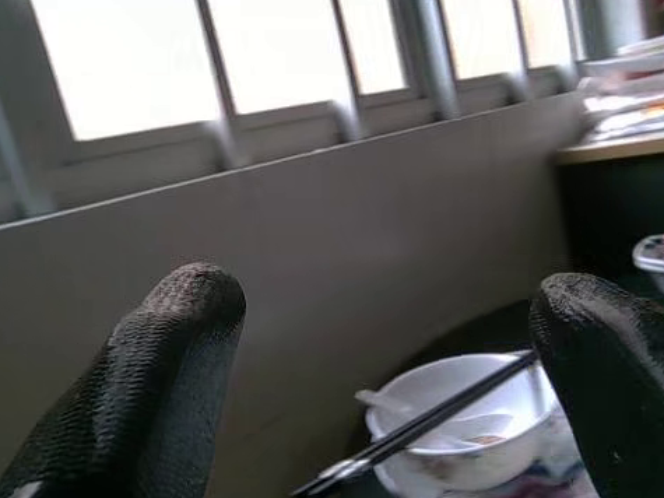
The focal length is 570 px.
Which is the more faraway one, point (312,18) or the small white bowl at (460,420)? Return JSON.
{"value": "point (312,18)"}
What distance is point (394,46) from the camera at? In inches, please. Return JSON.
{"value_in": 31.4}
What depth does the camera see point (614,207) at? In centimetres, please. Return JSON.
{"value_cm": 82.5}
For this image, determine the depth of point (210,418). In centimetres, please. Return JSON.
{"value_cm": 8.8}
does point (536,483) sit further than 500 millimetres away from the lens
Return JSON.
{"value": false}
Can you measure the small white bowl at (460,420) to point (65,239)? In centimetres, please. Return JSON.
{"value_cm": 31.9}
